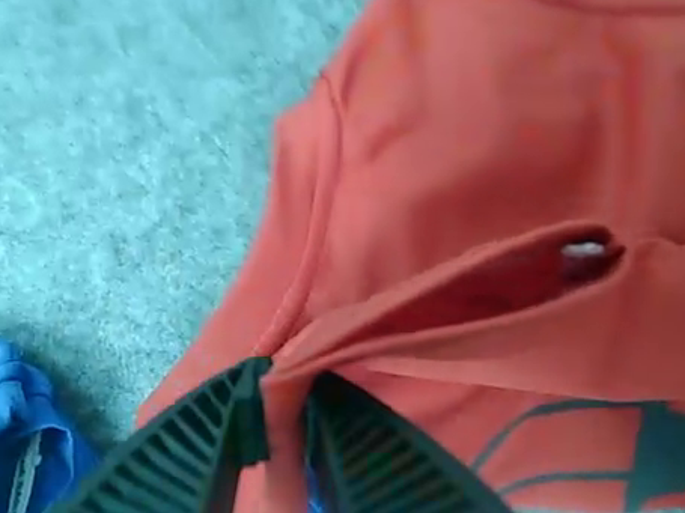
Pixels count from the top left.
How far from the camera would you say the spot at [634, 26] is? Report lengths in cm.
21 centimeters
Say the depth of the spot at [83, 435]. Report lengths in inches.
10 inches
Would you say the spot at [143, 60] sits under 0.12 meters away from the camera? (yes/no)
no
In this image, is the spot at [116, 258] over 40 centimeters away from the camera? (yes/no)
no
